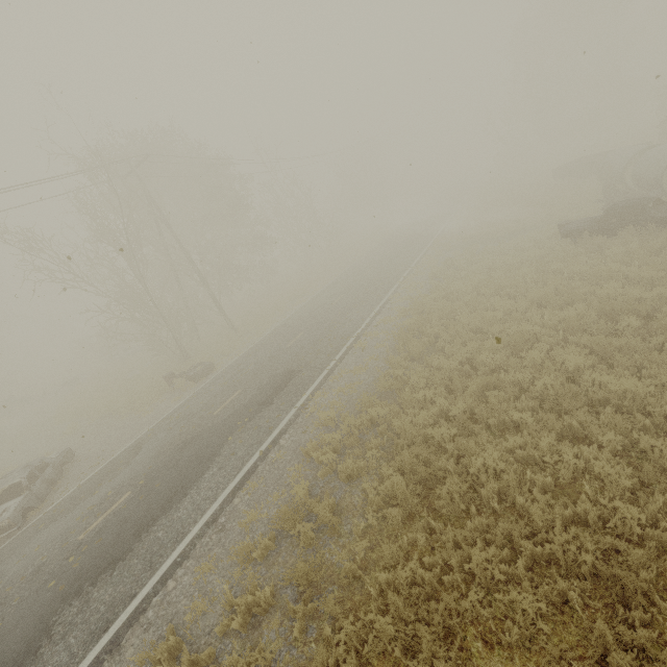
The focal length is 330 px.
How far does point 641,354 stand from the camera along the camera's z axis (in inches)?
311

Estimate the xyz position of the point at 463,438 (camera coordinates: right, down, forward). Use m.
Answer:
(2.82, 2.28, 7.25)

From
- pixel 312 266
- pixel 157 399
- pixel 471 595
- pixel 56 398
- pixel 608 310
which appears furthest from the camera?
pixel 312 266

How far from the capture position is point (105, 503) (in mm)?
9914

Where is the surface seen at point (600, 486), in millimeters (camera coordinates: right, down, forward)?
(4449, 2541, 5551)

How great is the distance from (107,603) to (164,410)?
9850 millimetres

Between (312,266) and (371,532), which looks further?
(312,266)

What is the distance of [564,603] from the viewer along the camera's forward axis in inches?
175

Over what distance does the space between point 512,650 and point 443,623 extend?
836mm

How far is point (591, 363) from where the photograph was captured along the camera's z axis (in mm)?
7680

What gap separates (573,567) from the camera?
4.68 meters

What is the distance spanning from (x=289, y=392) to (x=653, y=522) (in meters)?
9.59

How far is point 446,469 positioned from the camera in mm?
6809

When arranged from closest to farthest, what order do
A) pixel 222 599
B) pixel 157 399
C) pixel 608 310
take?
pixel 222 599 < pixel 608 310 < pixel 157 399

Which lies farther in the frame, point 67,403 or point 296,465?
point 67,403

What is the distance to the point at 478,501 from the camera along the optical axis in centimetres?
579

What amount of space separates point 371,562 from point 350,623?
115cm

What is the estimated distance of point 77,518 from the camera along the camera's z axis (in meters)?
9.77

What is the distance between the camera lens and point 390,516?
6.45m

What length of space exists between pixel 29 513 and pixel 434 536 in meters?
14.1

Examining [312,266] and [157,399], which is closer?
[157,399]
